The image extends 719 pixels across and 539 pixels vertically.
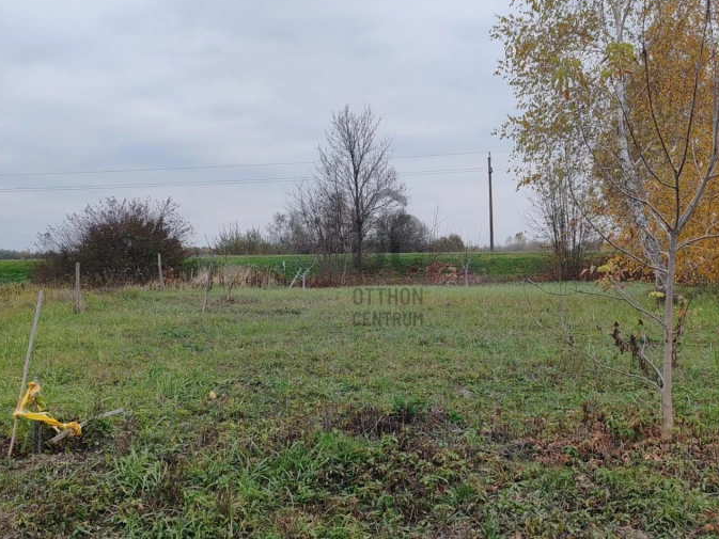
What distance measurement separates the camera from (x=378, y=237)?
28897mm

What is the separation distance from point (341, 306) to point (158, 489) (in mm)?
9508

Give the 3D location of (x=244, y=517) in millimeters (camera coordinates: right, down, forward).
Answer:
(-579, 1254, 3019)

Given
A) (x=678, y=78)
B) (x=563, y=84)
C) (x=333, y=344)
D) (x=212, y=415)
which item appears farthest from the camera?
(x=678, y=78)

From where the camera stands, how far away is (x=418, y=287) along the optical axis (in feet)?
57.7

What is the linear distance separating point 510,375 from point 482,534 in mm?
3174

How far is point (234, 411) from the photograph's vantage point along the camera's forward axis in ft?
15.4

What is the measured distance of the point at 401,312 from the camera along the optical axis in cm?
1127

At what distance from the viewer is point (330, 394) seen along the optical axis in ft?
16.7

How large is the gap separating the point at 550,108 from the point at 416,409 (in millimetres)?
9023

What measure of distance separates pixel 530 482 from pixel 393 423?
124cm

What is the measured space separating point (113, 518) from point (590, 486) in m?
2.50

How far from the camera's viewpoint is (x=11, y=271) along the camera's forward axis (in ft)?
92.2

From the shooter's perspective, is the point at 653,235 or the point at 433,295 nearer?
the point at 653,235

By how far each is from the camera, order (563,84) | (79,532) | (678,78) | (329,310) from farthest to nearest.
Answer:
(329,310) > (678,78) > (563,84) > (79,532)

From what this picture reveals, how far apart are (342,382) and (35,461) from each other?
254 centimetres

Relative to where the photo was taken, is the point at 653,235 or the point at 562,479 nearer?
the point at 562,479

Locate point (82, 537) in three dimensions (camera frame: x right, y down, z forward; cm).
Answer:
(-132, 129, 291)

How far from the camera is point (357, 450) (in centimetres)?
368

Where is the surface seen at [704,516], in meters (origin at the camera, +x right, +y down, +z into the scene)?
(1.67, 1.19, 2.77)

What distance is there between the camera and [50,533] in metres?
2.93

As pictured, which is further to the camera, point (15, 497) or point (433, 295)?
point (433, 295)

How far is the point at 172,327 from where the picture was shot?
31.0 feet
